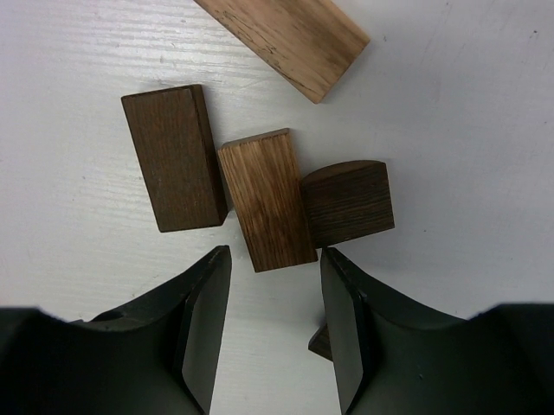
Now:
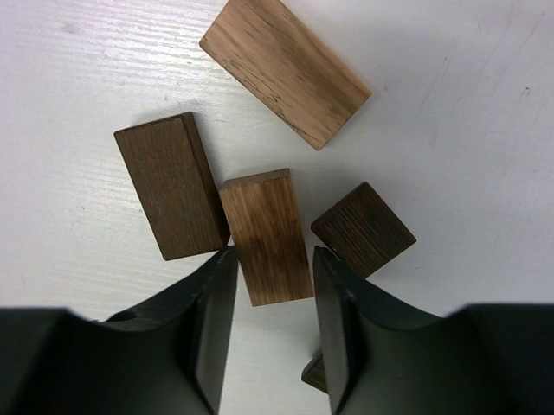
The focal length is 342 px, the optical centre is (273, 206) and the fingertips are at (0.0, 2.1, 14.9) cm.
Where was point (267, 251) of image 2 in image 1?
[268, 213]
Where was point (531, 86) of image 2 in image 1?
[539, 29]
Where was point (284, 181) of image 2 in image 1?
[283, 138]
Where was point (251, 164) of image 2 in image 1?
[250, 126]
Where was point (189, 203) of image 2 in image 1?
[190, 176]
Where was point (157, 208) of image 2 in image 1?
[157, 178]
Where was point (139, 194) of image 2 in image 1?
[141, 162]
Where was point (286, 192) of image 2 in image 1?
[286, 149]
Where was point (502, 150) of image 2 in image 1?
[510, 100]
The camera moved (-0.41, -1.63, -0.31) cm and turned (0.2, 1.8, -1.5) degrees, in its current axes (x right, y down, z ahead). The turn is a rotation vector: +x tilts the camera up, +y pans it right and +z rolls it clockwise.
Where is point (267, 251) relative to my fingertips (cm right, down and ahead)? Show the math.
In image 1: (268, 213)
Lens distortion: small
Corrected for the turn = (268, 213) rotated by (-0.2, -1.8, 1.5) degrees = (257, 214)
Shift in y = 214 - 251 = -37 px
Pixels from centre = 214 - 206 = 8 px
Depth = (focal length * move down - pixels from centre * move ahead) / shift = (342 * (-1.63) - 8 * (-0.31)) / (-37) = (-557.46 - (-2.48)) / (-37) = -554.98 / (-37) = 15.0 cm
Right of the camera = (x - centre x) * depth / focal length = (267 - 273) * 15.0 / 342 = -0.3 cm
Down from the camera = (y - centre y) * depth / focal length = (251 - 206) * 15.0 / 342 = 2.0 cm
From the fingertips = (right, down, depth) - fingertips = (-0.3, 2.0, 15.0) - (0.0, 2.1, 14.9) = (-0.3, -0.1, 0.1) cm
Between the fingers? yes
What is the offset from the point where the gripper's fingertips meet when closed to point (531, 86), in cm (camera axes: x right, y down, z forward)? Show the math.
In image 1: (539, 29)
Lens distortion: small
Corrected for the turn = (539, 29) rotated by (-0.2, -1.8, 1.5) degrees = (526, 41)
Shift in y = 41 - 86 = -45 px
Pixels from centre = 41 - 206 = -165 px
Depth = (focal length * move down - pixels from centre * move ahead) / shift = (342 * (-1.63) - (-165) * (-0.31)) / (-45) = (-557.46 - 51.15) / (-45) = -608.61 / (-45) = 13.5 cm
Right of the camera = (x - centre x) * depth / focal length = (531 - 273) * 13.5 / 342 = 10.2 cm
Down from the camera = (y - centre y) * depth / focal length = (86 - 206) * 13.5 / 342 = -4.7 cm
From the fingertips = (right, down, depth) - fingertips = (10.2, -4.7, 13.5) - (0.0, 2.1, 14.9) = (10.2, -6.8, -1.4) cm
Between the fingers? no
